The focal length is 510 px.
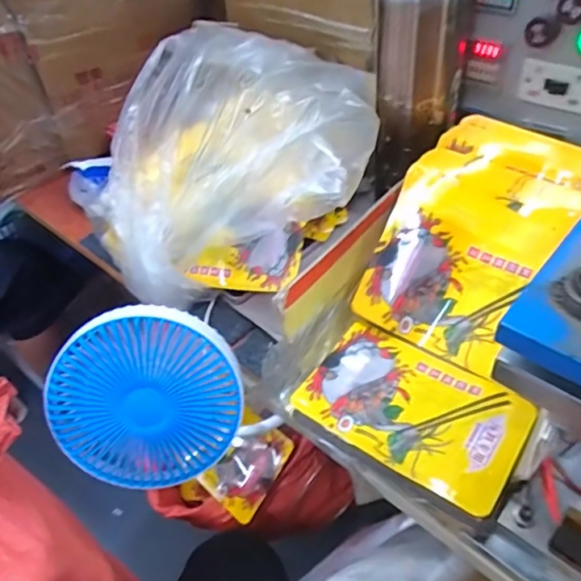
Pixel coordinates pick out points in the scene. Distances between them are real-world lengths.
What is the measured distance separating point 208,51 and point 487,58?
30.1 cm

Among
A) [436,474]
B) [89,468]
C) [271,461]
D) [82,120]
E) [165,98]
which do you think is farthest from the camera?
[82,120]

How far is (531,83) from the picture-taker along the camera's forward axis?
543mm

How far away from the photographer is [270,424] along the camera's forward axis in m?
0.523

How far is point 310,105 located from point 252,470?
443 mm

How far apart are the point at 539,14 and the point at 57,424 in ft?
1.915

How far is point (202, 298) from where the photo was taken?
0.582 m

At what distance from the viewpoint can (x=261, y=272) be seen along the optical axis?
1.806 ft

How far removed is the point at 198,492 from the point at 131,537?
55.7 centimetres

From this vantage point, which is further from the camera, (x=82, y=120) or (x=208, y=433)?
(x=82, y=120)

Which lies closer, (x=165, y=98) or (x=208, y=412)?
(x=208, y=412)

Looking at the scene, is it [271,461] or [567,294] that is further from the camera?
[271,461]

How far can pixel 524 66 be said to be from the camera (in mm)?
540

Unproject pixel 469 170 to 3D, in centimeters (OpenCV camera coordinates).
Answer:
(18.3, -12.2, 52.6)

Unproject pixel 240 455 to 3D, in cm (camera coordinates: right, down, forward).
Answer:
(-6.3, 20.9, 65.3)

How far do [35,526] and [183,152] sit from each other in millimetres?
375

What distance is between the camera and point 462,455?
0.398m

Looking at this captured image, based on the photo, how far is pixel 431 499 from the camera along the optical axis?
1.277ft

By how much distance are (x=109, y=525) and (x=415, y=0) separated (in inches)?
44.51

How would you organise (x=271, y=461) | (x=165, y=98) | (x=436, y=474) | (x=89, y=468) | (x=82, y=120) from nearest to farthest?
(x=436, y=474) → (x=89, y=468) → (x=165, y=98) → (x=271, y=461) → (x=82, y=120)

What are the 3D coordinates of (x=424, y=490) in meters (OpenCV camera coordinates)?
(0.103, 0.153, 0.393)

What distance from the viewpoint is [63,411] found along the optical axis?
44.4cm

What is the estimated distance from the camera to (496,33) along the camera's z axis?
21.18 inches
